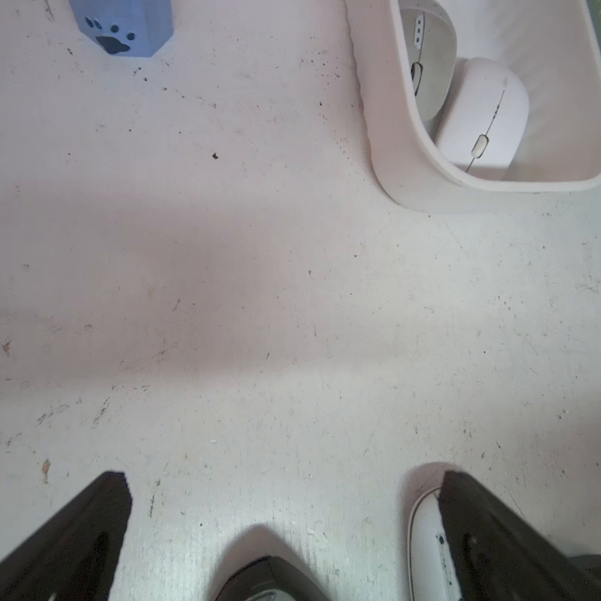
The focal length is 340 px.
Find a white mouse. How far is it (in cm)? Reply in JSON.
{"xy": [485, 110], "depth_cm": 24.5}
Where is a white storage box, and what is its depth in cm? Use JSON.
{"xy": [539, 34], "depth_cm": 27.0}
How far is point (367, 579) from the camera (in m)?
0.204
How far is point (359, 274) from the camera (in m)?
0.237
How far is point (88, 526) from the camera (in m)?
0.081
